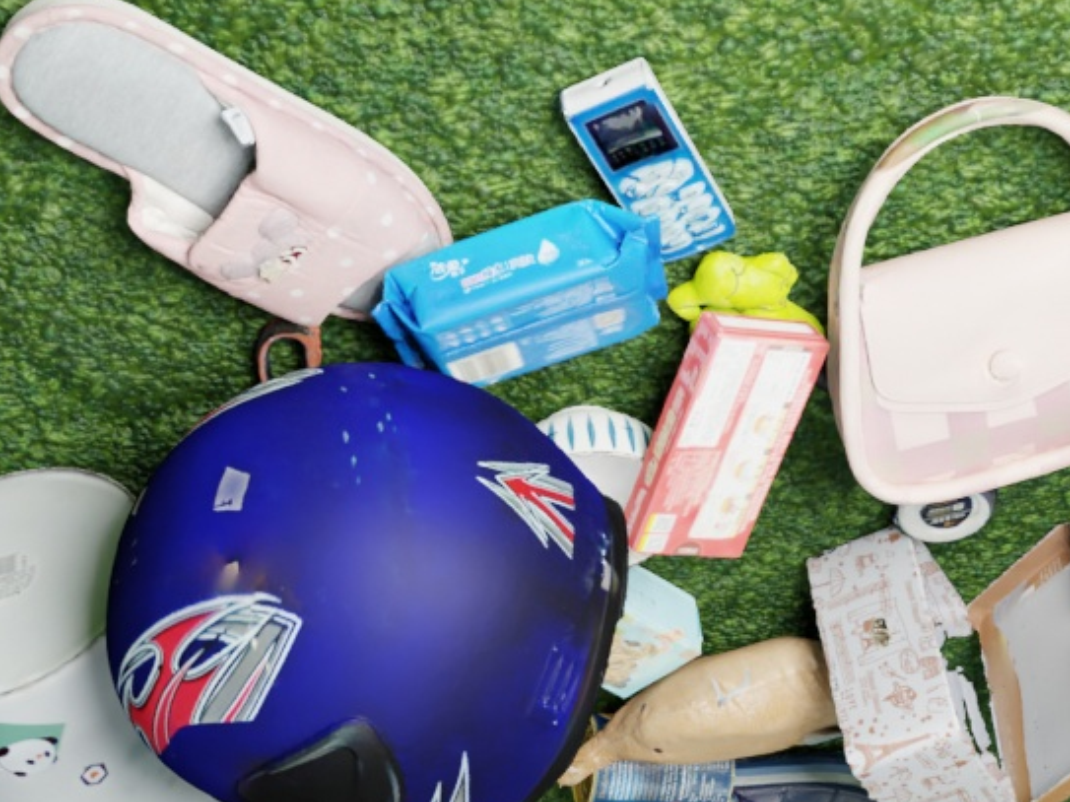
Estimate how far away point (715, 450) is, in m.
1.026
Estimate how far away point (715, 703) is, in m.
1.237
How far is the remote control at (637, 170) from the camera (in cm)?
94.3
